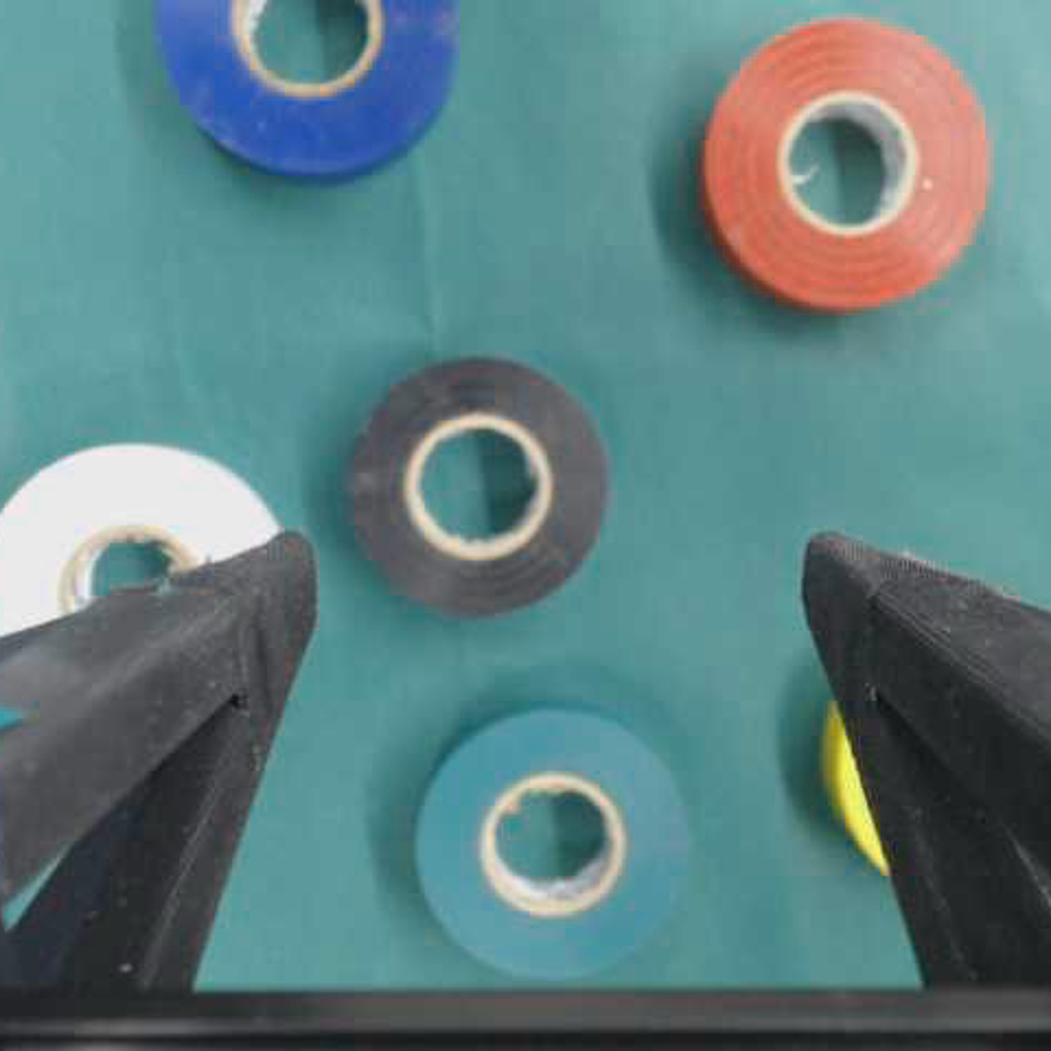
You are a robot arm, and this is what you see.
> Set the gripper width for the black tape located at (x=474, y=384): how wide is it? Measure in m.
approx. 0.066 metres
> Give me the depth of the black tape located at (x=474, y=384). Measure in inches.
approx. 14.3 inches
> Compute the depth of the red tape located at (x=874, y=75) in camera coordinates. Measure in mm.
approx. 366 millimetres
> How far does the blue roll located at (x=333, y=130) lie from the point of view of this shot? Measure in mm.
approx. 358 millimetres
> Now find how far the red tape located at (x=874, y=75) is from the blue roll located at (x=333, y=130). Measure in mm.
approx. 142 millimetres
